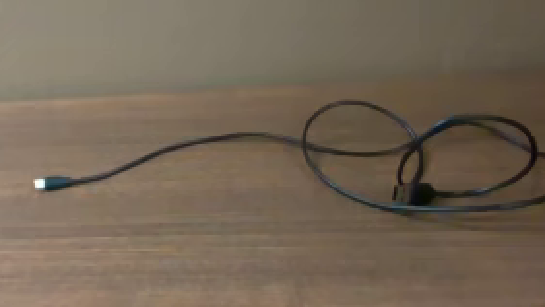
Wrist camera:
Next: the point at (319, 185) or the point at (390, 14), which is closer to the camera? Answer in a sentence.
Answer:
The point at (319, 185) is closest.
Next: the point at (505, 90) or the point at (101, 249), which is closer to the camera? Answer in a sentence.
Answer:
The point at (101, 249) is closest.
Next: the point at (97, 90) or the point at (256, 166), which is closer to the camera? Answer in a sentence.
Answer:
The point at (256, 166) is closest.
